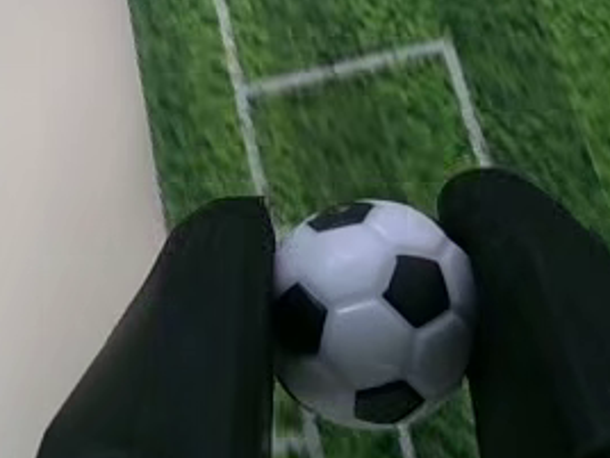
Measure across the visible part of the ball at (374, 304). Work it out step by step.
True span ~ 2.2 cm
Edges: (374, 201), (374, 429)
Apparent span = 429 - 201 = 228 px
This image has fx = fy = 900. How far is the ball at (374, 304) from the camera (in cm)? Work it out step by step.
Distance from the camera = focal length * true span / apparent span = 900 * 2.2 / 228 = 8.7 cm
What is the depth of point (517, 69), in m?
0.13
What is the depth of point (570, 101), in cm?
12.4
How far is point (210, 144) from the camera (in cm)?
12.7
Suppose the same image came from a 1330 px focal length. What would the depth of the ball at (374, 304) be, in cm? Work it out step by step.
Distance from the camera = focal length * true span / apparent span = 1330 * 2.2 / 228 = 12.8 cm
